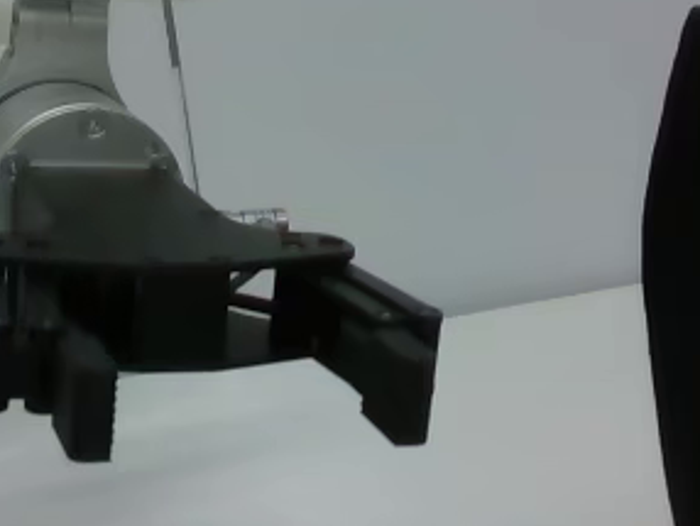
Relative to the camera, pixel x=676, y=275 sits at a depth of 33.2 centimetres.
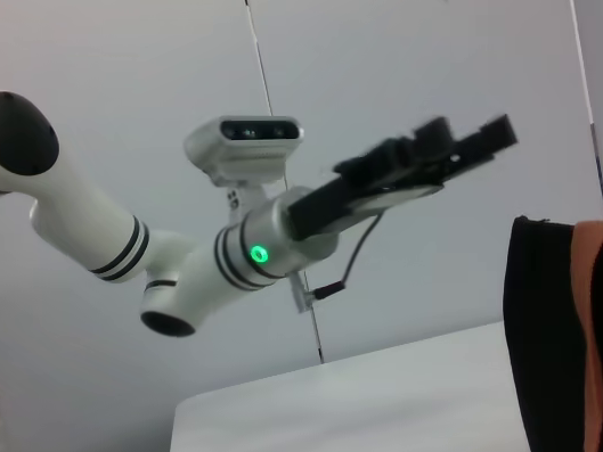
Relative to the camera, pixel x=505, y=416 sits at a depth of 59.5 centimetres.
